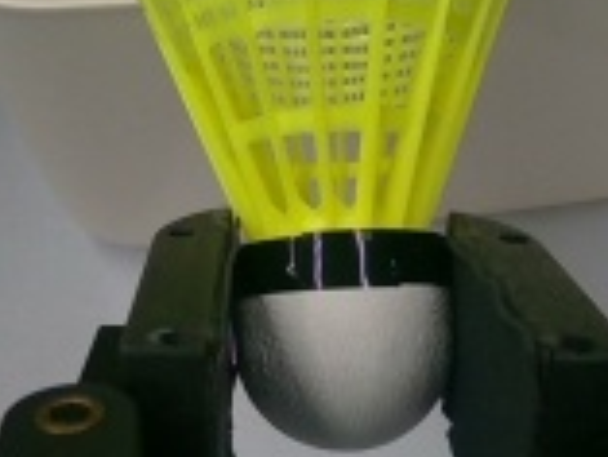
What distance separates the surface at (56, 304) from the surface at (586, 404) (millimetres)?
They're about 256 mm apart.
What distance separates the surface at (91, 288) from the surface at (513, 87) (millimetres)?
They're about 165 mm apart.
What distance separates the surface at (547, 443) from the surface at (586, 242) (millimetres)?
They're about 264 mm apart.
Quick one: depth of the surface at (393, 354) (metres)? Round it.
Looks like 0.09 m.
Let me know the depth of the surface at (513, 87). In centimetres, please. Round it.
Somewhere near 23 cm.
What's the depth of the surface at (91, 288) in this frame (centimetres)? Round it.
I'd estimate 30 cm.
